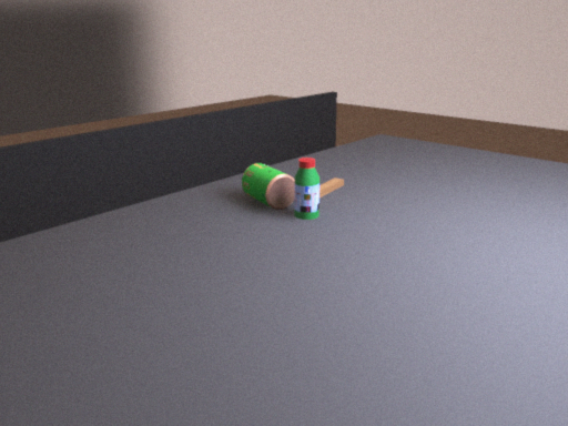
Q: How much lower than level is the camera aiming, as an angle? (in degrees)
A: Around 20 deg
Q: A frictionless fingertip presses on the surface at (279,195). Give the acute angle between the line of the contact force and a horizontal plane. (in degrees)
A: Around 0 deg
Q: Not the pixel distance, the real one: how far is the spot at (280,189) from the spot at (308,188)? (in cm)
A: Around 8 centimetres
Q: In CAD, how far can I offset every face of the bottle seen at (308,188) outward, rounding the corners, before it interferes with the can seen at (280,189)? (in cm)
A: Around 3 centimetres
